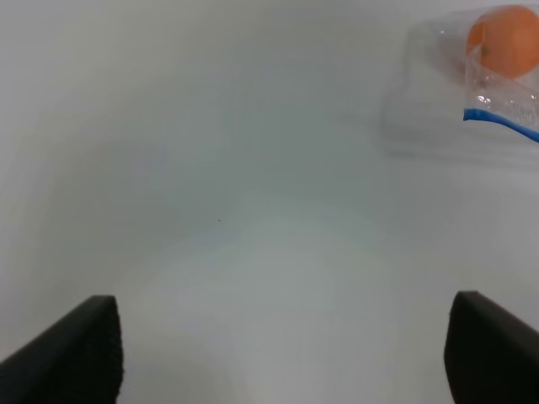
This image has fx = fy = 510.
If the image is read out row by row starting from the top, is the orange seen at column 506, row 33 reached before the blue strip seen at column 472, row 114?
=> yes
Starting a slow downward pan at the top of the picture, which would a viewer see before the other: the orange seen at column 506, row 33 or the blue strip seen at column 472, row 114?
=> the orange
